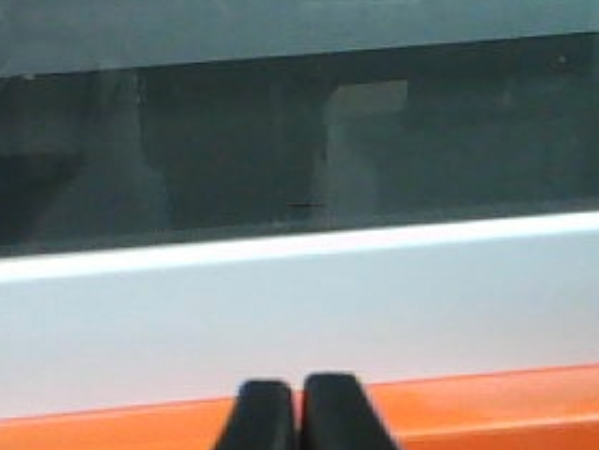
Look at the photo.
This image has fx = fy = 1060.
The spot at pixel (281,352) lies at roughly 9.4 in from the camera.
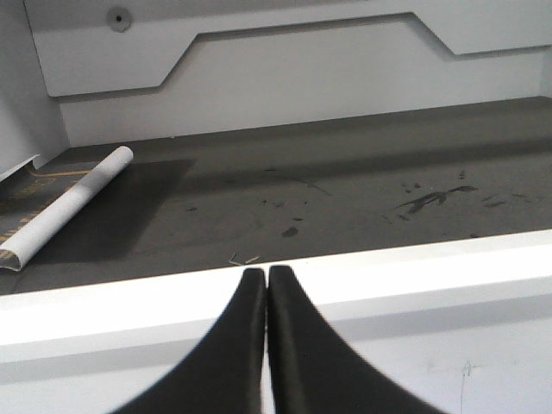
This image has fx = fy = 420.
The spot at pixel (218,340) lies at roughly 3.1 in from the camera.
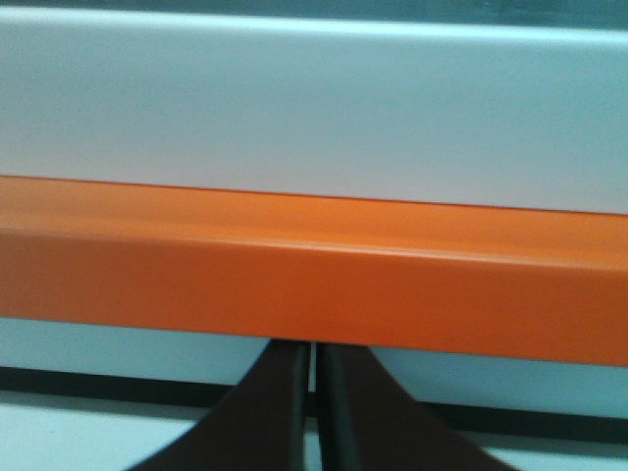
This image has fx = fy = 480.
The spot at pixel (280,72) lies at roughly 3.8 in from the camera.
